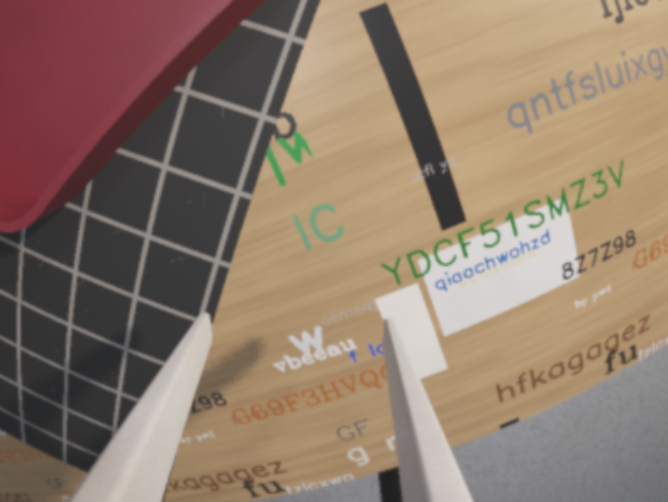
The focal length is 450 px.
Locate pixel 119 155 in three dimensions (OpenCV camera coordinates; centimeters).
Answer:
(-9.6, -4.1, 18.4)

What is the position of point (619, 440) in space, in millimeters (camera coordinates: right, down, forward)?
(908, 630, 1181)

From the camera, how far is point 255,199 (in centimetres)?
19.6

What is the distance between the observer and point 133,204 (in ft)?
0.64

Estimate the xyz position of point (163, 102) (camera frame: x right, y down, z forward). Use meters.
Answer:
(-0.073, -0.062, 0.177)

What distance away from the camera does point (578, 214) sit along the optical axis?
0.20 m

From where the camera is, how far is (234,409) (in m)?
0.24

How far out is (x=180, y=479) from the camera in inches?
10.52

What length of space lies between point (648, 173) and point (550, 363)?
118 millimetres

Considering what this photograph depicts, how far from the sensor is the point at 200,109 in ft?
0.58

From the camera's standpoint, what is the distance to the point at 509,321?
224 millimetres

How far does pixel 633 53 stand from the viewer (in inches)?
6.81

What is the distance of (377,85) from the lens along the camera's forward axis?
0.18 m
